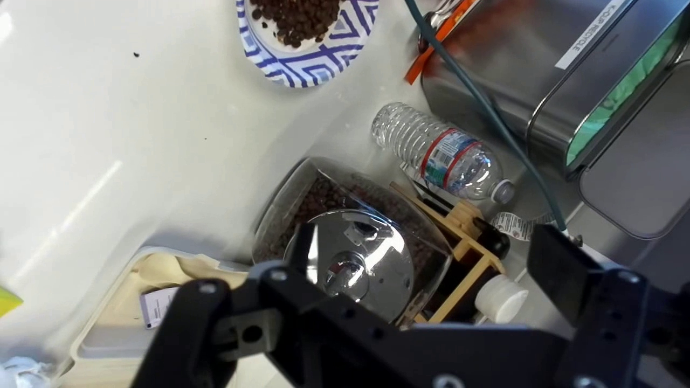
Is the smooth white worktop at 161,161 more in the foreground than the surface at 395,28?
A) Yes
B) No
Answer:
A
What distance separates the surface at 318,113 from the camera?
A) 0.300 metres
B) 1.052 metres
C) 0.692 metres
D) 0.456 metres
Answer:
D
Which is at a greater distance from the camera, the surface at 137,264 or the surface at 492,362?
A) the surface at 492,362
B) the surface at 137,264
Answer:
B
Find out if the surface at 354,278 is farther than 0.63 metres from the camera
A) Yes
B) No
Answer:
B
Please tell me the depth of the surface at 232,195 as seen from the camera.
A) 0.440 metres
B) 1.191 metres
C) 0.724 metres
D) 0.268 metres
Answer:
A
How far is the surface at 386,107 from where the picture was taken?
A) 1.438 metres
B) 2.395 metres
C) 0.863 metres
D) 0.518 metres
Answer:
D
In three-dimensional space, how far apart are the smooth white worktop at 161,161 and the surface at 318,113?
A) 1.751 metres
B) 0.379 metres
C) 0.815 metres
D) 0.177 metres
Answer:
D
